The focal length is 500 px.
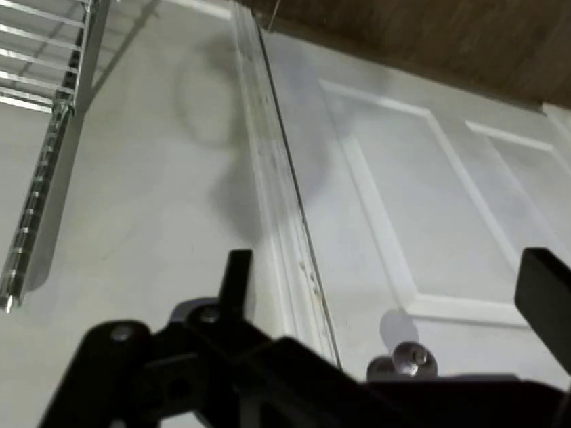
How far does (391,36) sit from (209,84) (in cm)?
59.5

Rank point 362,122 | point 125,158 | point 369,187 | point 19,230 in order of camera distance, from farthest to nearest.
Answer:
1. point 362,122
2. point 369,187
3. point 125,158
4. point 19,230

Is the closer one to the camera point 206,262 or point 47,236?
point 47,236

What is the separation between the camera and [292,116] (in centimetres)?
90.3

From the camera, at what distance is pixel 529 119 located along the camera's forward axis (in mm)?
1337

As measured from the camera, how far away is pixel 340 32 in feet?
4.06

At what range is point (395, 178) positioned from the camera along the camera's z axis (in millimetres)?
871

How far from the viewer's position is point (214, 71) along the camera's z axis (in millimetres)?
919

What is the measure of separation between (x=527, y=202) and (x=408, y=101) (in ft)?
1.13

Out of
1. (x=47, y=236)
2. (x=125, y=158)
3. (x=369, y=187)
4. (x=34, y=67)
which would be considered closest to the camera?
(x=47, y=236)

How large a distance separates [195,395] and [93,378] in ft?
0.10

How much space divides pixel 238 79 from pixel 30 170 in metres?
0.44

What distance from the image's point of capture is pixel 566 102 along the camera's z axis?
58.98 inches

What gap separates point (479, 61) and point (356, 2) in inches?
15.72

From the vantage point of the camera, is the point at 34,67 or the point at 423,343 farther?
the point at 34,67

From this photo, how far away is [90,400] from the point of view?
88 mm

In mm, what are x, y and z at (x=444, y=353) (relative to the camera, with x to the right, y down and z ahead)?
(203, 177, 624)

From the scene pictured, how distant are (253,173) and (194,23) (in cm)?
46.2

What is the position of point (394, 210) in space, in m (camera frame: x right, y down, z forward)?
(0.177, -0.006, 0.800)

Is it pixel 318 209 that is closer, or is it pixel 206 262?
pixel 206 262

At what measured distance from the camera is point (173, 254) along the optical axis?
573 millimetres

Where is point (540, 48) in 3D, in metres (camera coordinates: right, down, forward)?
(0.689, -0.447, 1.336)

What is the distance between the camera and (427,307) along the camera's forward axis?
0.66m
